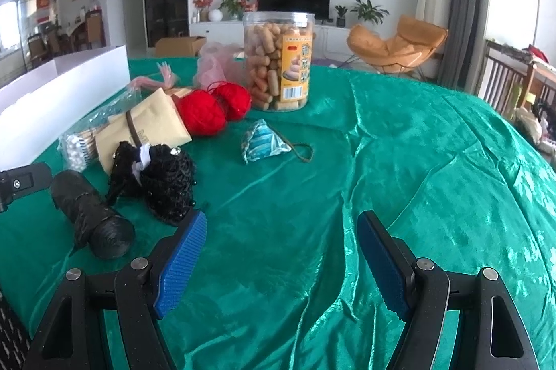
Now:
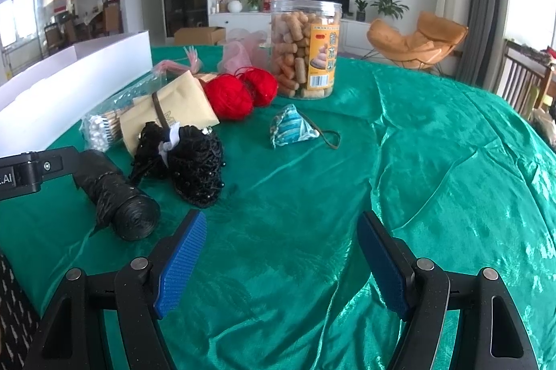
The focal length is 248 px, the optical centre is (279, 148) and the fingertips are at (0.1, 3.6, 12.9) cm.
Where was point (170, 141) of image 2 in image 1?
[141, 162]
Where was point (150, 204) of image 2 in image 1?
[124, 224]
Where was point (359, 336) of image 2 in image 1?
[331, 350]
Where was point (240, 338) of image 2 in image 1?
[214, 354]
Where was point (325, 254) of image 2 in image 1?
[296, 270]
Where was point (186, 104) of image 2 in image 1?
[159, 122]
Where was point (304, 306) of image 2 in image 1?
[275, 321]
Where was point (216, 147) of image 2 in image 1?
[185, 167]
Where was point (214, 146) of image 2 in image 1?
[184, 166]
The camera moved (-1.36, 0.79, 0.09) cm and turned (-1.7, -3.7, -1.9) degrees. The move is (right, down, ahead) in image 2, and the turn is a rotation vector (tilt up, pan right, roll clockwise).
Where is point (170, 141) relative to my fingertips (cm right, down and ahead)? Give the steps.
Match in image 1: (141, 162)
Lens distortion: too large to triangulate
Depth ≈ 18.2 cm
Right of the camera ≈ -8.6 cm
Down from the camera ≈ -0.5 cm
From the fingertips = (right, down, depth) − fingertips = (-8.6, -0.5, 18.2) − (0.1, 3.6, 12.9) = (-8.7, -4.1, 5.3) cm
Would closing now pinch that exact spot? no
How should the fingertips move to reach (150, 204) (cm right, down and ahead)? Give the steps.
Match in image 1: (124, 224)
Lens distortion: too large to triangulate
Depth ≈ 16.5 cm
Right of the camera ≈ -9.6 cm
Down from the camera ≈ 4.2 cm
From the fingertips = (right, down, depth) − fingertips = (-9.6, 4.2, 16.5) − (0.1, 3.6, 12.9) = (-9.7, 0.6, 3.6) cm
Would closing now pinch that exact spot? no
